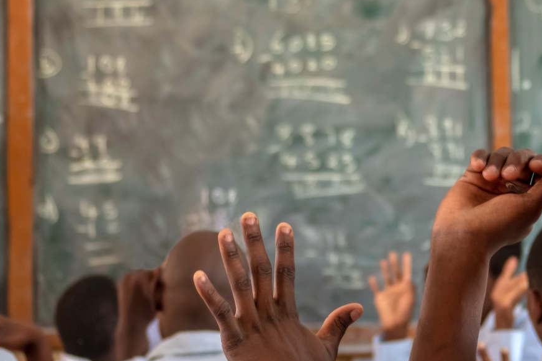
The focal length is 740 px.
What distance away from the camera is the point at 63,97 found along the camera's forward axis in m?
3.64

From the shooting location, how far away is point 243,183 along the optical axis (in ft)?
11.6

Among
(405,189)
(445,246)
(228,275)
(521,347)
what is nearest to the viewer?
(228,275)

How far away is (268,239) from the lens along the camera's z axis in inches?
133

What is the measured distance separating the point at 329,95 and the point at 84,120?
118 centimetres

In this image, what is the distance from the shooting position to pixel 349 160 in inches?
138

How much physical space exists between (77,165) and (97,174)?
0.35 feet

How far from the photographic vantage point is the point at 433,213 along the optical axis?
3.44m

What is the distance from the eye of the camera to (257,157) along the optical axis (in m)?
3.54

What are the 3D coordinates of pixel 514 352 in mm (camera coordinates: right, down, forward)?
(779, 550, 2344)

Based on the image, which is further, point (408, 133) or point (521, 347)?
point (408, 133)

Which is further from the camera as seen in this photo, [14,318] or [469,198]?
[14,318]

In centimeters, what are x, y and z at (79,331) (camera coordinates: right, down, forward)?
(-75, 59, 290)

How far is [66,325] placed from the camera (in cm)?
296

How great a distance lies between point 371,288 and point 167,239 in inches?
38.8

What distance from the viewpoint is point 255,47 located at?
142 inches

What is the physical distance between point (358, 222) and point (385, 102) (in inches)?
23.1

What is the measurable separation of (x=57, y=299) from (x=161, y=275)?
5.44ft

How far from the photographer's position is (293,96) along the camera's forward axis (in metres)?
3.56

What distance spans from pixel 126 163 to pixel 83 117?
0.31 m

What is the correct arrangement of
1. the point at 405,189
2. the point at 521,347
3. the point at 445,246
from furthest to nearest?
the point at 405,189 → the point at 521,347 → the point at 445,246

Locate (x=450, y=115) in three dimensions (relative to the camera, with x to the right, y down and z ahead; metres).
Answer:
(0.84, -0.31, 3.47)

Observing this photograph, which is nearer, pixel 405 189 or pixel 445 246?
pixel 445 246
